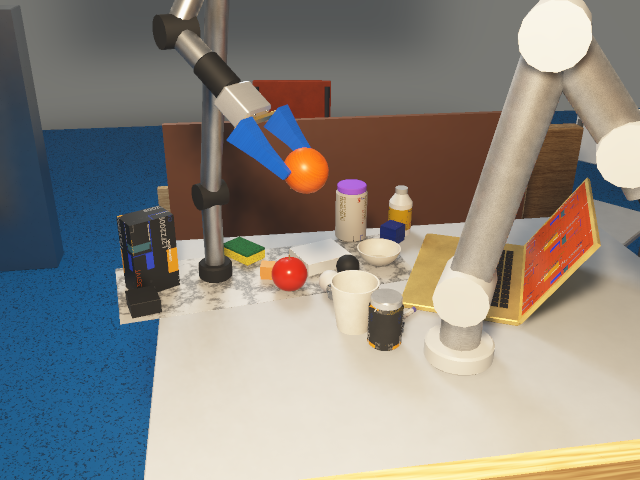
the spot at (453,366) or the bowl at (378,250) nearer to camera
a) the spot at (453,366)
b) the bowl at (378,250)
a

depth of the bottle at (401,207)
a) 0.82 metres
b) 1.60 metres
b

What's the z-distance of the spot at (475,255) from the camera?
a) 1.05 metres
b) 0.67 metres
a

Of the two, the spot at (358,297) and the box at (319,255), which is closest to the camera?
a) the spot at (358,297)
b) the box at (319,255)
a

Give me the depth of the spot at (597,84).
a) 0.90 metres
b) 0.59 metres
a

